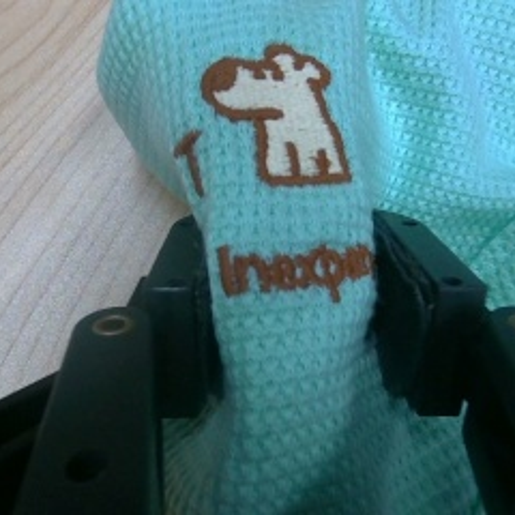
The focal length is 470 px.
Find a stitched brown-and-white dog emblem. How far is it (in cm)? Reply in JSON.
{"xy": [262, 91], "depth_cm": 7.5}
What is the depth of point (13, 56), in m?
0.124
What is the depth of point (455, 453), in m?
0.084
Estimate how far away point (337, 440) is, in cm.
7.0
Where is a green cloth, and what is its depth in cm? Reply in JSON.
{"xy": [310, 112], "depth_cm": 7.4}
